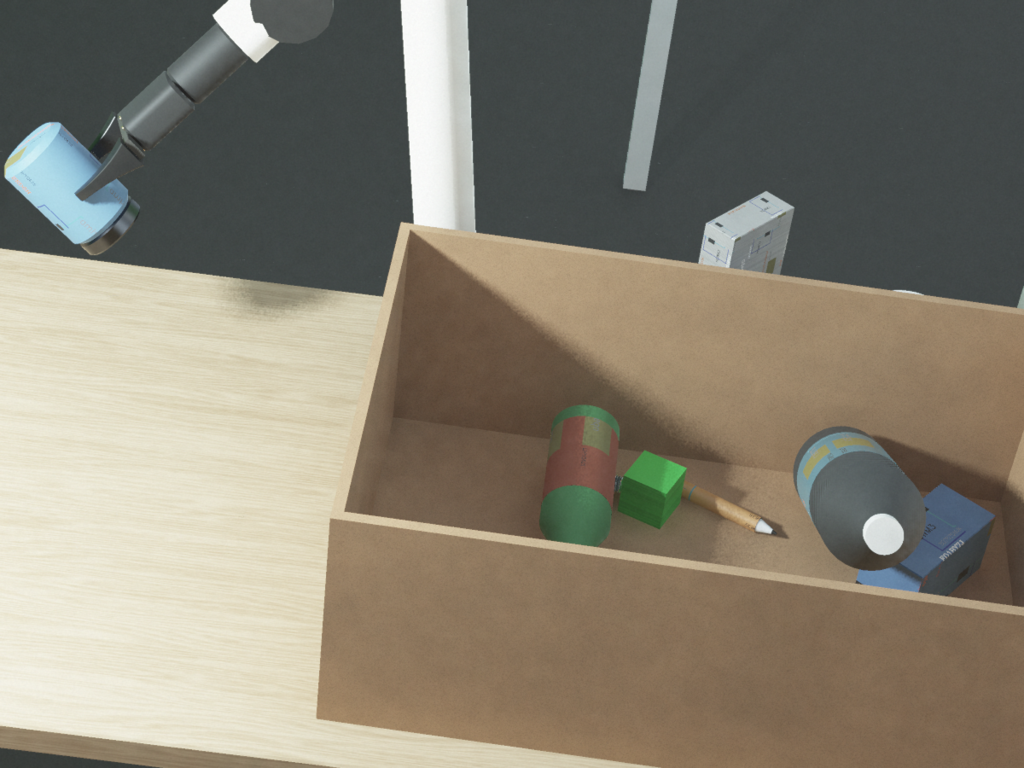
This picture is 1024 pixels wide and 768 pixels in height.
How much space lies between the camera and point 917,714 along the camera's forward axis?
5.627 ft

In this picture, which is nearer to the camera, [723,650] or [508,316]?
[723,650]

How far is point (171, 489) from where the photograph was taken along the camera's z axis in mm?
1980

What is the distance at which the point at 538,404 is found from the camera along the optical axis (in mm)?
2062

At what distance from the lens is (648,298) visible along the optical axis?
197.4 centimetres

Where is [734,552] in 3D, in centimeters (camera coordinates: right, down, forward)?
(20.1, 15.2, 198.7)

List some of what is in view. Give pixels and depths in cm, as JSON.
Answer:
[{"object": "bottle", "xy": [580, 476], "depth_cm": 191.4}, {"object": "jar", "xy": [56, 183], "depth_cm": 193.5}]

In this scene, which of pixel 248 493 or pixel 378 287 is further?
pixel 378 287

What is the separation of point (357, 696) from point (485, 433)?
0.39 metres

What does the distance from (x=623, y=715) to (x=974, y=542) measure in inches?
15.86

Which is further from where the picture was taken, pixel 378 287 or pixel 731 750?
pixel 378 287

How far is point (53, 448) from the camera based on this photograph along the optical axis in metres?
2.01

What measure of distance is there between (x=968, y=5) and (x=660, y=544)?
10.061 feet

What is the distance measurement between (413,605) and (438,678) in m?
0.08

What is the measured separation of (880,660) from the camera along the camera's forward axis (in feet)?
5.52

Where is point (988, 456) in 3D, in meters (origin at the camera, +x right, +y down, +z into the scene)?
(0.445, 0.068, 2.049)

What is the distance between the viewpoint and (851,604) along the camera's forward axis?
165.0cm

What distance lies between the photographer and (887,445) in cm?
205.2
